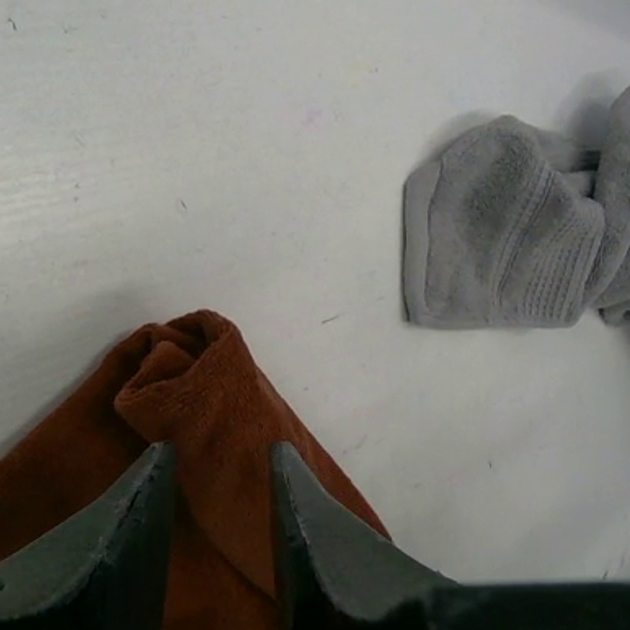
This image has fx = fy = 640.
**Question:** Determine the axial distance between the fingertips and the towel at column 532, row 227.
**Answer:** About 16.9 centimeters, forward only.

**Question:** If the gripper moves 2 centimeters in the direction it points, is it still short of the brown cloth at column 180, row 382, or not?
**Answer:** Yes.

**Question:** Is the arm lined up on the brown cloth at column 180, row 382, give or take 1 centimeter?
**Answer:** No.

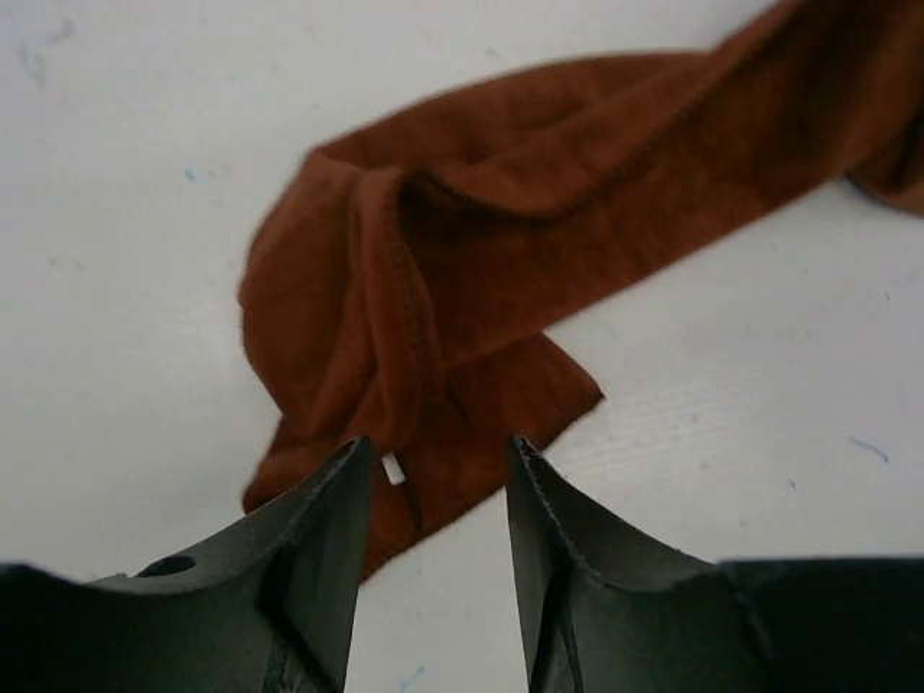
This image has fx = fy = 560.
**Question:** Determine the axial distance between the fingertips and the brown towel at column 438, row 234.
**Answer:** About 12.4 centimeters, forward only.

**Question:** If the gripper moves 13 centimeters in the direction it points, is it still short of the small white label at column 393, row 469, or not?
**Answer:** No.

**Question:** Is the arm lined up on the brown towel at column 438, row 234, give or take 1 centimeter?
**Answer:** No.

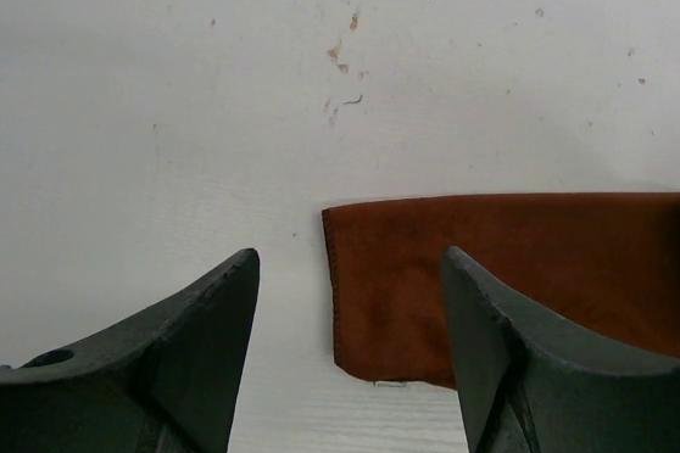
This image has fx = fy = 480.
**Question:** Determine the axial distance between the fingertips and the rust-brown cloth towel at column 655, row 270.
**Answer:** About 11.0 centimeters, forward only.

